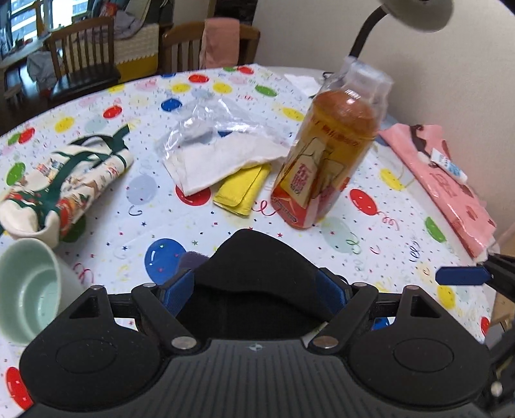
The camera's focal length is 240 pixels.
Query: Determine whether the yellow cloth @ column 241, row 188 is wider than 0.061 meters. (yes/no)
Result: No
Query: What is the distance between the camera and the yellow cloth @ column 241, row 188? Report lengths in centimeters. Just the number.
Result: 26.1
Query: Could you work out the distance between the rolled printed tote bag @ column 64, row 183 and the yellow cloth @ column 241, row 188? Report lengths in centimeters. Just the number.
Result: 21.0
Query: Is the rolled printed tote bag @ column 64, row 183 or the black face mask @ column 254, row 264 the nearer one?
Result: black face mask
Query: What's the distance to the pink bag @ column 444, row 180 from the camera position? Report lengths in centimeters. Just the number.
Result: 40.5
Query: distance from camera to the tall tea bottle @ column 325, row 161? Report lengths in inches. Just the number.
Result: 7.7
